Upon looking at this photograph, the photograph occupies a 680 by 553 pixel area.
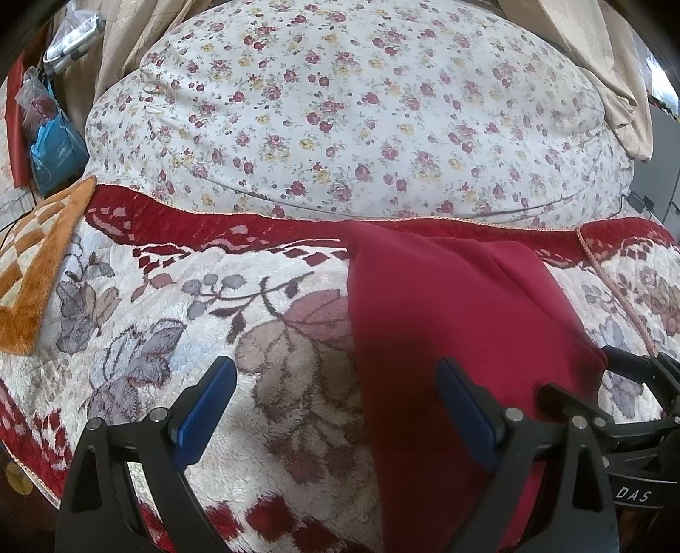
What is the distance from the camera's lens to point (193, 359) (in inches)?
7.50

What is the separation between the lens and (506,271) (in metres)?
0.176

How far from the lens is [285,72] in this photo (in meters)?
0.360

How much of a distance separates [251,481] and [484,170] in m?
0.536

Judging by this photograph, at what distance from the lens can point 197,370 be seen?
183 mm

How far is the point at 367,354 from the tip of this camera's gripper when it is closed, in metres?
0.025

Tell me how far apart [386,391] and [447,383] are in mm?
41

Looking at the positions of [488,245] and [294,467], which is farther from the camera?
[488,245]

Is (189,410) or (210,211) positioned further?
(210,211)

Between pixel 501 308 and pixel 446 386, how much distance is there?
0.285 ft

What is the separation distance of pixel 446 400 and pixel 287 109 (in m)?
0.484

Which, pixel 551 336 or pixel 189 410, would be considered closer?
pixel 189 410

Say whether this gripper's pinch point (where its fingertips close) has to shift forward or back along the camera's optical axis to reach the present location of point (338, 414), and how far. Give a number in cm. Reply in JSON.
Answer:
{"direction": "forward", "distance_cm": 3.1}

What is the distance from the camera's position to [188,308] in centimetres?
23.5

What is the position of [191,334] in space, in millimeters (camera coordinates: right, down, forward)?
(-133, 46, 211)

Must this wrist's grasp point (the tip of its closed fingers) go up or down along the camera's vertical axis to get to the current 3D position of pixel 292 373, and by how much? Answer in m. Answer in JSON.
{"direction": "down", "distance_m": 0.031}

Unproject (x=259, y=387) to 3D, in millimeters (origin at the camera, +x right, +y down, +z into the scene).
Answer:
(-57, 75, 175)

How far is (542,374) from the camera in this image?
0.114 meters

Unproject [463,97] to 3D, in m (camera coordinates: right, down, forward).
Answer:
(0.247, -0.366, 0.368)

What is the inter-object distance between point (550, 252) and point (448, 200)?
0.225 m

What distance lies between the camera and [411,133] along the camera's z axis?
0.382 m

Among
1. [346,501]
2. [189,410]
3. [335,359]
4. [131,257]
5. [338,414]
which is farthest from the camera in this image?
[131,257]

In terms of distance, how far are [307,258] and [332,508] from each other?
25.5cm

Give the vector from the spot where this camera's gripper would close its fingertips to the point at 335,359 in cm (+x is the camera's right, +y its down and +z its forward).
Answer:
(0.0, 2.2, 6.3)

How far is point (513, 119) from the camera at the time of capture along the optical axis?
378 millimetres

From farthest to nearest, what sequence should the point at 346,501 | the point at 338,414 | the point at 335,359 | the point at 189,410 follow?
the point at 335,359, the point at 338,414, the point at 346,501, the point at 189,410

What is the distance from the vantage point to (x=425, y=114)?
37.6 cm
